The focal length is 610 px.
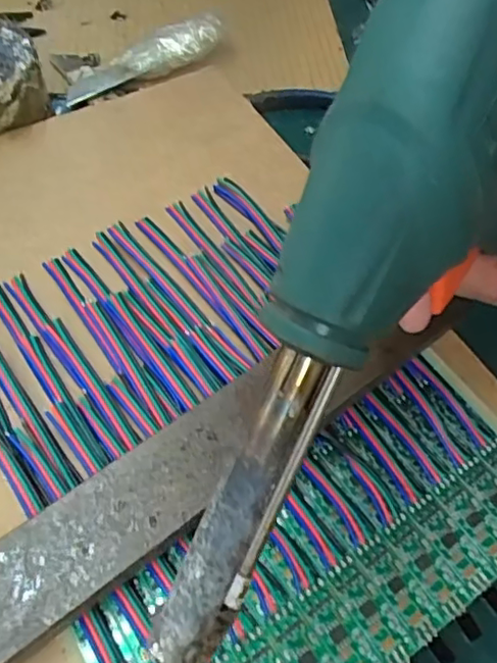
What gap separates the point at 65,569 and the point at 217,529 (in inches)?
2.37

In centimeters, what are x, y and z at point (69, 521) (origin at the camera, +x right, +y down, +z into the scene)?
(-5.3, 5.6, 18.8)

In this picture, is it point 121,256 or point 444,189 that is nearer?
point 444,189

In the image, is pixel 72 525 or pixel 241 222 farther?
pixel 241 222

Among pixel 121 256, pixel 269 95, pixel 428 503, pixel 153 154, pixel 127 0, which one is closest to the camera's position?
pixel 428 503

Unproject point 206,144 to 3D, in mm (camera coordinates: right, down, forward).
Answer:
(-22, -97, 308)

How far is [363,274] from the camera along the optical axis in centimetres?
12.7

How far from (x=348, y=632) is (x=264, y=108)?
0.975 feet

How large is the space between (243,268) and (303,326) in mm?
134

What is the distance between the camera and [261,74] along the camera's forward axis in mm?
395

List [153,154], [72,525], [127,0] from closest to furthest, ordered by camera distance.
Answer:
[72,525]
[153,154]
[127,0]

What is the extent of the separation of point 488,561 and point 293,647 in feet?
0.229

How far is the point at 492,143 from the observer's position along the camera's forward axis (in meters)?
0.123

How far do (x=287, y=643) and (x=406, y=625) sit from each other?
0.037m

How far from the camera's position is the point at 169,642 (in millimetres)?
152

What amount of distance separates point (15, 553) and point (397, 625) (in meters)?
0.117

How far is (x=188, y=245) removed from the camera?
0.266 m

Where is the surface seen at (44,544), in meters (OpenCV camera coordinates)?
(-0.059, 0.061, 0.184)

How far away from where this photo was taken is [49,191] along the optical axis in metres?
0.284

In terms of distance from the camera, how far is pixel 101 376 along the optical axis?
232mm

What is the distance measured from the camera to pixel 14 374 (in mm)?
229

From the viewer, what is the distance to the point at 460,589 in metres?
0.205

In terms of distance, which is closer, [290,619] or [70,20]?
[290,619]
